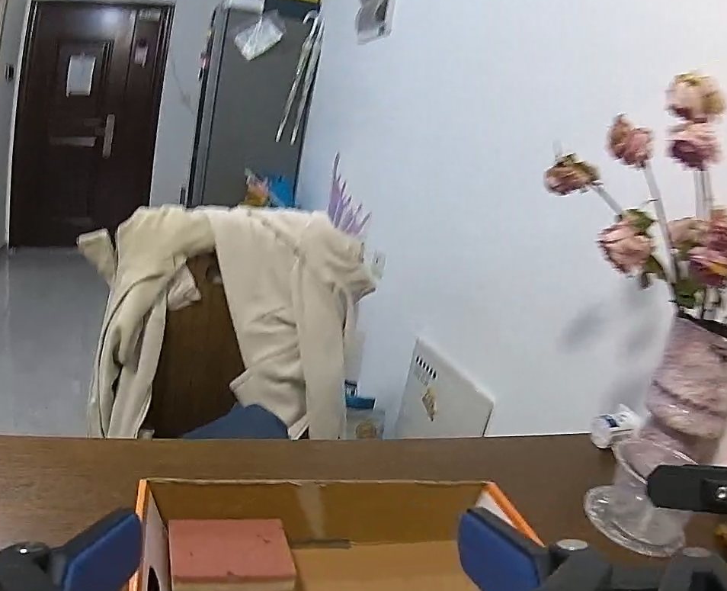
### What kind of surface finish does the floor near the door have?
The floor has a smooth, shiny finish that reflects light.

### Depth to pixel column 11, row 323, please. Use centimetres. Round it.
266 centimeters

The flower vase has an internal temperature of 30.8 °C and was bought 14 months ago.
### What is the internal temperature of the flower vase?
The internal temperature of the flower vase is 30.8 °C.

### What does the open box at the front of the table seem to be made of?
It seems to be made of cardboard.

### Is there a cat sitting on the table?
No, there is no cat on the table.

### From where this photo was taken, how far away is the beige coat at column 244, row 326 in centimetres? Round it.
111 centimeters

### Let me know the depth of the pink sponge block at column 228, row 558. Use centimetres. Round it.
40 centimeters

